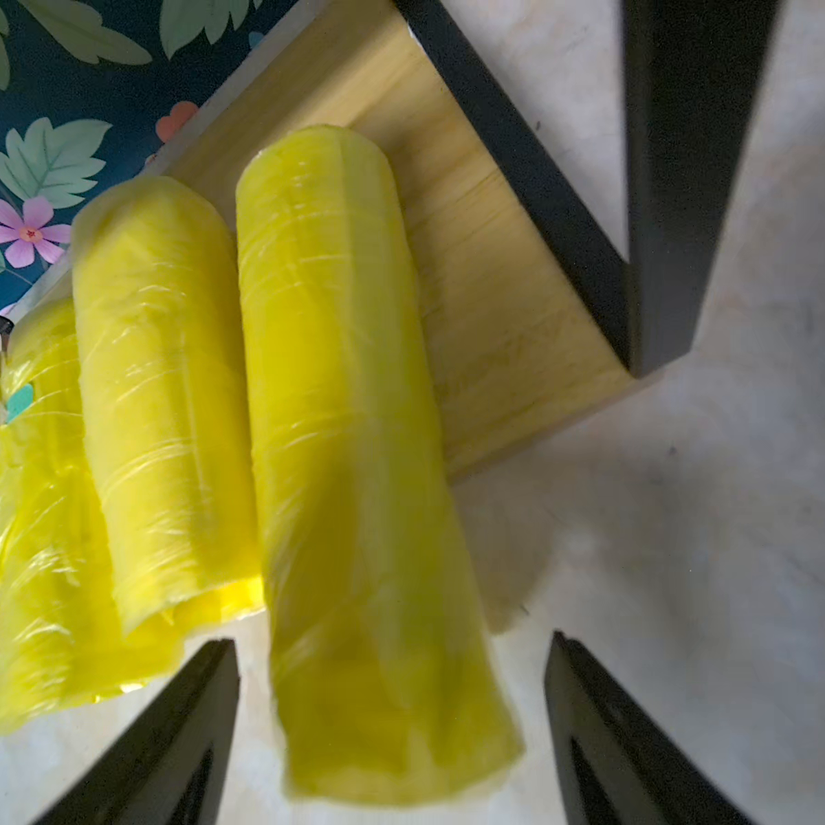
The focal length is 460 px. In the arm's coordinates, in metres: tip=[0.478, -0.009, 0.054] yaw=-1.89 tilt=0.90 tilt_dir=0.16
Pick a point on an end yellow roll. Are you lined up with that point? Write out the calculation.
End yellow roll: at (339, 428)
Where the gripper would land if lowered vertically: (468, 641)
Error right in the picture ≈ -0.009 m
Error up in the picture ≈ 0.046 m
Picture right, in the arm's axes = (cos(yaw), sin(yaw)) = (cos(-1.89), sin(-1.89)) = (-0.314, -0.949)
Picture up, in the arm's axes = (-sin(yaw), cos(yaw)) = (0.949, -0.314)
Move = error right × picture right + error up × picture up = -0.009 × (-0.314, -0.949) + 0.046 × (0.949, -0.314) = (0.046, -0.006) m
Goal = tip + move = (0.478, -0.009) + (0.046, -0.006) = (0.524, -0.015) m
Distance to move = √(0.046² + (-0.006)²) = 0.046 m
Lined up (within 0.02 m)? 0.046 ≥ 0.02, so no
